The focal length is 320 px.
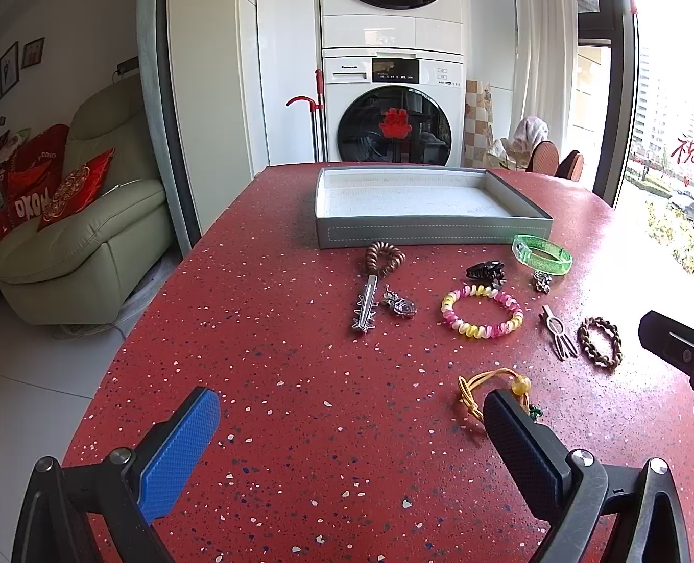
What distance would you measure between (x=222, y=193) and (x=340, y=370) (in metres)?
1.063

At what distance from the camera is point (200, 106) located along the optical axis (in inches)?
34.76

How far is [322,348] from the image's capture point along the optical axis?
0.225 meters

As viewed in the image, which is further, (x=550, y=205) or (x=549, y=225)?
(x=550, y=205)

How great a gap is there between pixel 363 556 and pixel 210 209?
1214mm

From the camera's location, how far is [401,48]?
3.294 feet

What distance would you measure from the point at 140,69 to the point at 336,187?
998mm

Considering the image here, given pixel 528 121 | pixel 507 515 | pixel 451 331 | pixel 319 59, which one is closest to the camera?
pixel 507 515

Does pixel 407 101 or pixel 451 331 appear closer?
pixel 451 331

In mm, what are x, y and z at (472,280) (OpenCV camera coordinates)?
(120, -2, 285)

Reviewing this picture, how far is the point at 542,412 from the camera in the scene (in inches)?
5.93

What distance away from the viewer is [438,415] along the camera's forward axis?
6.82 inches

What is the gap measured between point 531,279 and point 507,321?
82 millimetres

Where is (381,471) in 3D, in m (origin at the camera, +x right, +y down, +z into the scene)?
(0.018, 0.101, 0.146)

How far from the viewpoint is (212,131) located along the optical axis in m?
0.942

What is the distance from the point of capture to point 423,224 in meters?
0.324

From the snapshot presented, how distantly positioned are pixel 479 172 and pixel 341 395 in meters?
0.467

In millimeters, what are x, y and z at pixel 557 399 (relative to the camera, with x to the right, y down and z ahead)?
(145, 79, 170)

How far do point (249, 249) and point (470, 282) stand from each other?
244 mm

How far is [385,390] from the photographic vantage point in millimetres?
191

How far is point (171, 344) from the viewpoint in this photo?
231 millimetres

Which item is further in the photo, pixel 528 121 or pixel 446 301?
pixel 528 121

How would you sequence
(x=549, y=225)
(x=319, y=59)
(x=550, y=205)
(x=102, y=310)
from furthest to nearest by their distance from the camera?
(x=319, y=59) → (x=102, y=310) → (x=550, y=205) → (x=549, y=225)
